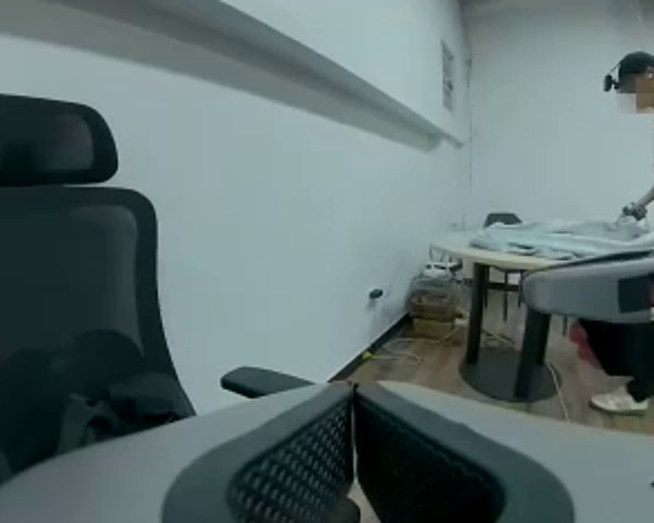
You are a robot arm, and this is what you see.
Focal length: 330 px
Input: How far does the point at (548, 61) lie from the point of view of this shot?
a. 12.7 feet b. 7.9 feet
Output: b.
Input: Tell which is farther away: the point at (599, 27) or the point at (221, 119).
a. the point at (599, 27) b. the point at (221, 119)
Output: a.
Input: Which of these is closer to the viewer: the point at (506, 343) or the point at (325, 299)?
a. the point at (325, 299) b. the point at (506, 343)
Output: a.
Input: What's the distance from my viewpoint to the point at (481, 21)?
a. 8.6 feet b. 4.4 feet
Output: a.
